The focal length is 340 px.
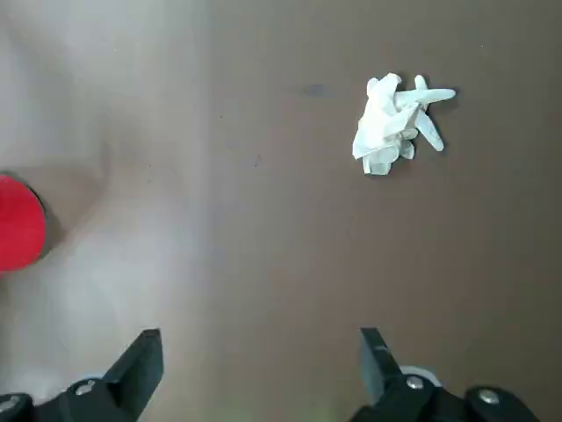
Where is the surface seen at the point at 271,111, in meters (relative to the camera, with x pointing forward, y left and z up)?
(0.574, 0.017, 0.171)

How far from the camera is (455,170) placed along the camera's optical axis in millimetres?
566

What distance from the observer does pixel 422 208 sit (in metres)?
0.578

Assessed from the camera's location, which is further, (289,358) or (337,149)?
(289,358)

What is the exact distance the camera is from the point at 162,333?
2.113ft

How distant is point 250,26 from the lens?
0.557m

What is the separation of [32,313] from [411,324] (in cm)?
72.1

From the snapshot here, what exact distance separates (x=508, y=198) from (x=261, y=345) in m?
0.504

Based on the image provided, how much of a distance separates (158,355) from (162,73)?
54.2cm

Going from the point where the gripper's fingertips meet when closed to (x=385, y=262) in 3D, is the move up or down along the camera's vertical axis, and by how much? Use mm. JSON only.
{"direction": "down", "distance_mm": 33}

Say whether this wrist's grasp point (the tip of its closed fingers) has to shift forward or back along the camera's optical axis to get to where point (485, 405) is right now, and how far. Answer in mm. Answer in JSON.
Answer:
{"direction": "back", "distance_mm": 69}

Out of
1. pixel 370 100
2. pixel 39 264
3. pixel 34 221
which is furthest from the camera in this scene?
pixel 39 264

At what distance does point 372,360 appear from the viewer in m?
0.116

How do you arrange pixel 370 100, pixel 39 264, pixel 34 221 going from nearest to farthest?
pixel 370 100, pixel 34 221, pixel 39 264

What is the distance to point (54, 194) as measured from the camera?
621mm

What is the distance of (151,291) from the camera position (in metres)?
0.634

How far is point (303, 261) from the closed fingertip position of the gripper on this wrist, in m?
0.453

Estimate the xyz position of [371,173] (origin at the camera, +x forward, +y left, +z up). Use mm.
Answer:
(568, -148, 65)

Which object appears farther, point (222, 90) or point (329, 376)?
point (329, 376)

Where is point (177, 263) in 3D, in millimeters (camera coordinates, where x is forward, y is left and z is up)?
(622, 191, -93)

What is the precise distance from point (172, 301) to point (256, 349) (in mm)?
182

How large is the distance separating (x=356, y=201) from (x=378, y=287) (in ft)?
0.516

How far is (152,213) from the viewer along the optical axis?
613mm

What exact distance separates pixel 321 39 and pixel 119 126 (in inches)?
14.82

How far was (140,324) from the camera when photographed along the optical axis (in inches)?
25.39

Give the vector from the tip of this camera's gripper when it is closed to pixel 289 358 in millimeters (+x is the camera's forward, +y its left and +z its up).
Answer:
(477, -22, -217)
